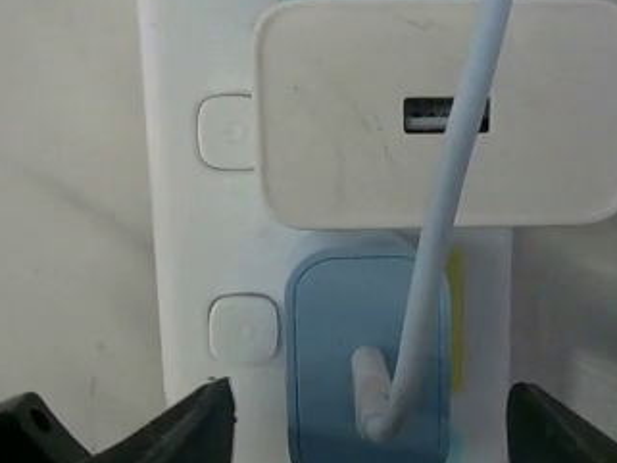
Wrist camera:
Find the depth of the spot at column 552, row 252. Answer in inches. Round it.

around 7 in

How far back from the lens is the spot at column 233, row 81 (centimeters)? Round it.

around 15 cm

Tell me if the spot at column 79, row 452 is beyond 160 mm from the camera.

yes

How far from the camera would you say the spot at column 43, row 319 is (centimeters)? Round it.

around 37 cm

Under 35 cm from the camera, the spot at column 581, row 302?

yes

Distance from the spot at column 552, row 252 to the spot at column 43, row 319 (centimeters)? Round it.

around 27 cm

